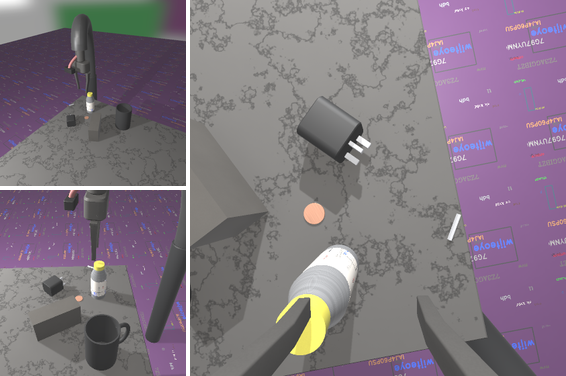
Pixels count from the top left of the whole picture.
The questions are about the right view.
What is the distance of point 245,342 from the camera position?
25.7 centimetres

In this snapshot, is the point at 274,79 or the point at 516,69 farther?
the point at 516,69

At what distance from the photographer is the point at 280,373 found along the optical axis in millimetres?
256

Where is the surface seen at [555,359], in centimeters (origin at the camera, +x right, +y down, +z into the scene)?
(67.4, 64.8, 87.2)

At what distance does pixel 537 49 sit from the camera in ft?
2.953

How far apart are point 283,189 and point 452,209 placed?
0.192 metres

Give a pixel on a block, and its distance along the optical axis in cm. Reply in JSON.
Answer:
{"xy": [216, 192], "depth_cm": 20.1}

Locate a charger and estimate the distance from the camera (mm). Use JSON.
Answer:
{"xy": [332, 130], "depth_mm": 219}

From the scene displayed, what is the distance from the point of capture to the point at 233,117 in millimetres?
263

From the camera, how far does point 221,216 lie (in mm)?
191

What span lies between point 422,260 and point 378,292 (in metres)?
0.060

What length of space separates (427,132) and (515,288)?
89.9cm

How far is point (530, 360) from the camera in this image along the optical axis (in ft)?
2.867

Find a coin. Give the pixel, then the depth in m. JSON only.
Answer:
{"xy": [314, 213], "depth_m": 0.257}

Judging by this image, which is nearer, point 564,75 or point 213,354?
point 213,354

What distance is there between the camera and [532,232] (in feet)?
2.902

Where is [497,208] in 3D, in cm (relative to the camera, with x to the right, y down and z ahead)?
(46.3, 7.9, 88.9)

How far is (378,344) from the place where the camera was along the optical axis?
0.835 feet

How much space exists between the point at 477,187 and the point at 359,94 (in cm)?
75.8

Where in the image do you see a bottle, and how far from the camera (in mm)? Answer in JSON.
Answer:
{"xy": [324, 294], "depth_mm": 155}

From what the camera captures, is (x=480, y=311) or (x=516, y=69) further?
(x=516, y=69)
